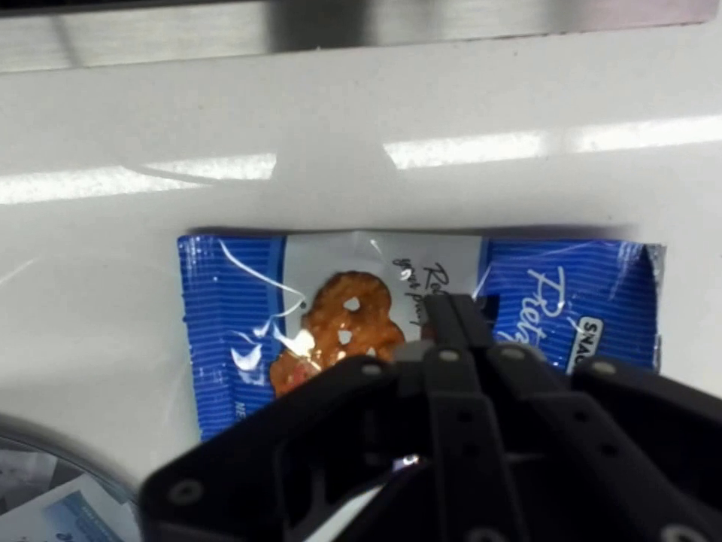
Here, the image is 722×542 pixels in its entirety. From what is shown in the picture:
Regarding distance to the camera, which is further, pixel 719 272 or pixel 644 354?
pixel 719 272

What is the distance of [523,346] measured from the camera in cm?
13.0

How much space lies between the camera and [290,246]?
198mm

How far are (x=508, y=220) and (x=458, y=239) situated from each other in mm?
26

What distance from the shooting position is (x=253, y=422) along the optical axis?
0.102m

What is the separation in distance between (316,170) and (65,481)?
0.155 m

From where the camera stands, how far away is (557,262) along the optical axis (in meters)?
0.206

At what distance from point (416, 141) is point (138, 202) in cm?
10.3

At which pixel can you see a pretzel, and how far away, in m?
(362, 317), 0.203 m

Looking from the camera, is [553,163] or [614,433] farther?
[553,163]

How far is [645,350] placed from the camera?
0.210m

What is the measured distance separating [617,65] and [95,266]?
20.3cm

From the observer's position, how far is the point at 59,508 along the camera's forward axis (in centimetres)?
19.9

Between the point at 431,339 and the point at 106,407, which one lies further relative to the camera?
the point at 106,407

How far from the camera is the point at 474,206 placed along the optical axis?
0.211m

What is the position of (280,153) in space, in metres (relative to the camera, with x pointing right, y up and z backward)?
(-0.029, 0.042, -0.196)

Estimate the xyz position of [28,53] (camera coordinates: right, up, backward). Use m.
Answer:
(-0.107, 0.070, -0.175)

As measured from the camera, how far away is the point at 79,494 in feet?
0.690
